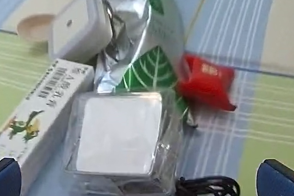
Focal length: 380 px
How wide must the gripper open to fit around the white square night light seen at (76,29)? No need to be exact. -> 7 cm
What is the direct line distance between the silver foil bag seen at (134,34) and the white square night light seen at (76,29)? No need to be exact. -> 5 cm
Depth comparison between the white square night light seen at (76,29) and the long white ointment box seen at (32,124): which is farther? -> the white square night light
How far do you reckon the red packet seen at (204,83) is from the long white ointment box seen at (32,124)? No need to be exact. -> 14 cm
